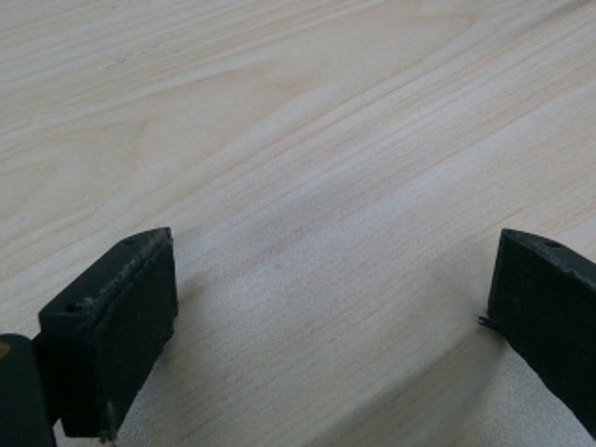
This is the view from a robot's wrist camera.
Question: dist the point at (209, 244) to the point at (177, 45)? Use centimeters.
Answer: It comes to 8.8 centimetres.

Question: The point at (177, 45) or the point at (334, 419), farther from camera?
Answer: My answer is the point at (177, 45).

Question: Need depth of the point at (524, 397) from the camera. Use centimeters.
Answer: About 10.1 centimetres from the camera.

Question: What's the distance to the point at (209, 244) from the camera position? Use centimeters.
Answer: 12.1 centimetres or so.

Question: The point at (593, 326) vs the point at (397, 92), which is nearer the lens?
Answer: The closer one is the point at (593, 326).

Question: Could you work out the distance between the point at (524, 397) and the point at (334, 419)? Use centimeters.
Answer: Estimated: 4.8 centimetres.

